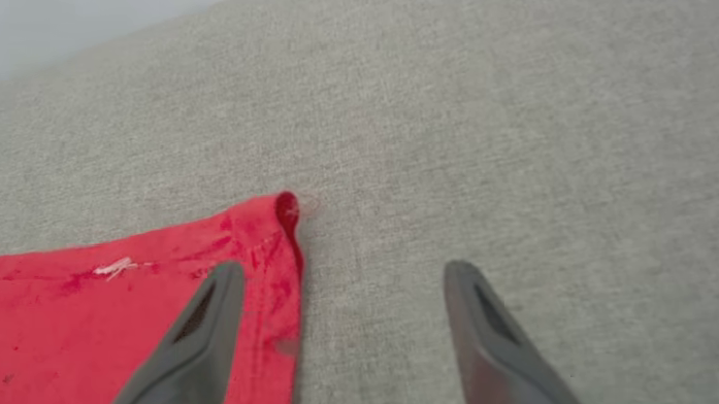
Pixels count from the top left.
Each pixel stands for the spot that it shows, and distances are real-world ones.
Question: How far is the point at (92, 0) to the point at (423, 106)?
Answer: 458 millimetres

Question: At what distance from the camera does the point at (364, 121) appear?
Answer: 213 millimetres

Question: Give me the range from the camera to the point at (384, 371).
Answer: 145 millimetres

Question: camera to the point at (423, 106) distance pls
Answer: 210 millimetres

